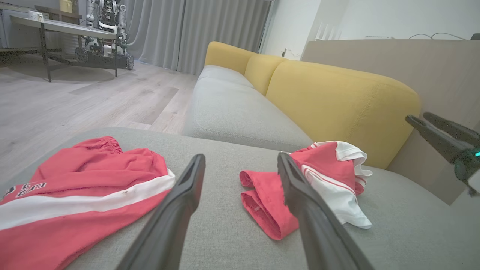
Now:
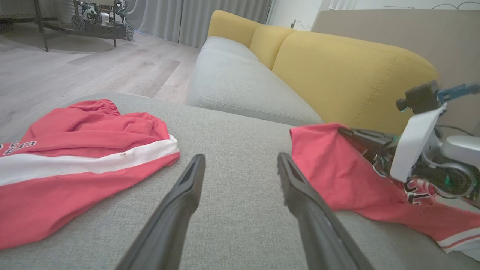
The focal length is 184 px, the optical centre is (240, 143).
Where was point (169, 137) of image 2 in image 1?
[168, 172]
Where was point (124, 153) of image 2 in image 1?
[126, 190]
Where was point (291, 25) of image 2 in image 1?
[282, 54]
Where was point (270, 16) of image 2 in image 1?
[262, 46]
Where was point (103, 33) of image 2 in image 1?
[105, 64]
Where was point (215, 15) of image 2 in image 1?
[211, 46]
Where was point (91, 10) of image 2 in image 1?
[94, 42]
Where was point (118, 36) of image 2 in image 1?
[119, 66]
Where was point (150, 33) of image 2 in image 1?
[149, 63]
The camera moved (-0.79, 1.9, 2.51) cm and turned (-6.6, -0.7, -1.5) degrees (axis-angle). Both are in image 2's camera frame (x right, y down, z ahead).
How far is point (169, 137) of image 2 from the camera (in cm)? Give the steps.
Match in image 1: (168, 172)
Lens distortion: small
With the camera's turn undone = (168, 172) rotated by (6.6, 0.7, 1.5) degrees = (171, 149)
Shift in y = 149 - 137 = 12 px
Pixels from centre = 149 - 143 = 6 px
Depth = (focal length · move down - pixels from centre · move ahead) / shift = (184 · 1.9 - 6 · 2.51) / 12 = (349.6 - 15.06) / 12 = 334.54 / 12 = 27.9 cm
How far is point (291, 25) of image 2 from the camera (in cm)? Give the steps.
Match in image 1: (282, 54)
Lens distortion: small
With the camera's turn undone = (282, 54) rotated by (6.6, 0.7, 1.5) degrees = (290, 27)
Shift in y = 27 - 25 = 2 px, too small to triangulate
Depth ≈ 215.0 cm
